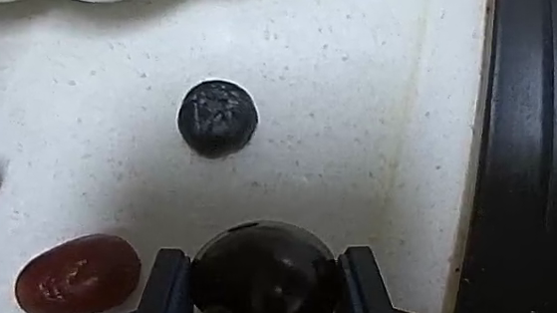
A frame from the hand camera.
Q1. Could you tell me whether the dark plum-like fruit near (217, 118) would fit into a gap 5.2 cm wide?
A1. Yep

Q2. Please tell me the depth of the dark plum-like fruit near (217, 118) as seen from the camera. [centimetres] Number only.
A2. 16.3

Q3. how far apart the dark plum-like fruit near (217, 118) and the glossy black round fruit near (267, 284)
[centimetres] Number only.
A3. 6.3

